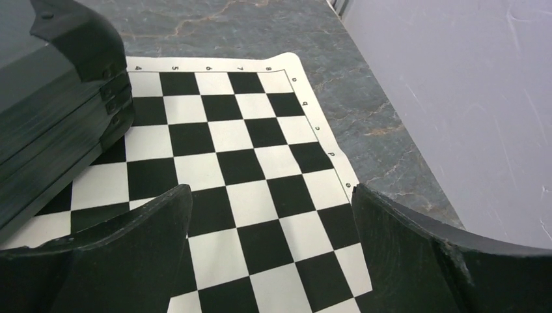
Q1. What is the depth gap between the gripper fingertips and the case @ (68, 109), along the approach direction only? No need to be exact.
A1. Around 2 inches

Q2. How far do I shift left or right to line up with the case @ (68, 109)? No need to be exact.
A2. Left 5 inches

